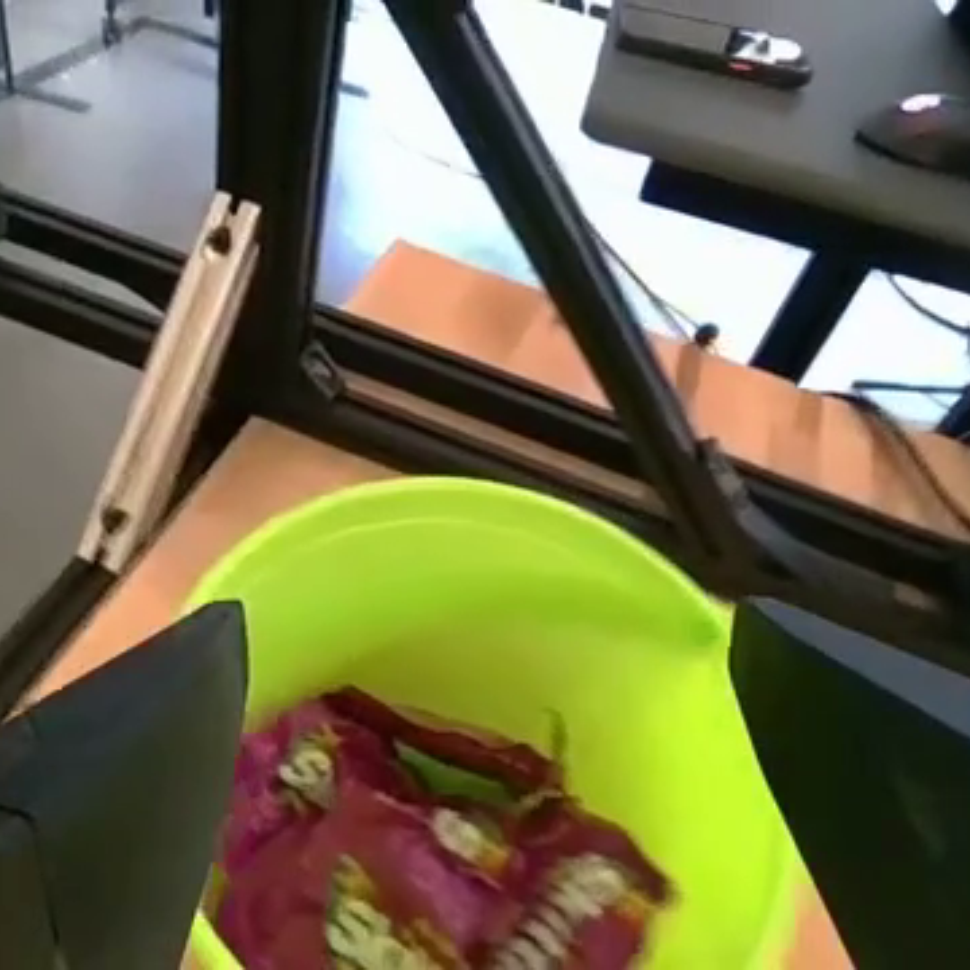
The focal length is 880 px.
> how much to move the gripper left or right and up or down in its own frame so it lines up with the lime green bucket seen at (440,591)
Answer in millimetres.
6 to the left, 64 down
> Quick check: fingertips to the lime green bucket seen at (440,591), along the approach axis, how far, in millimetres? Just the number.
137
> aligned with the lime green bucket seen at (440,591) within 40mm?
no
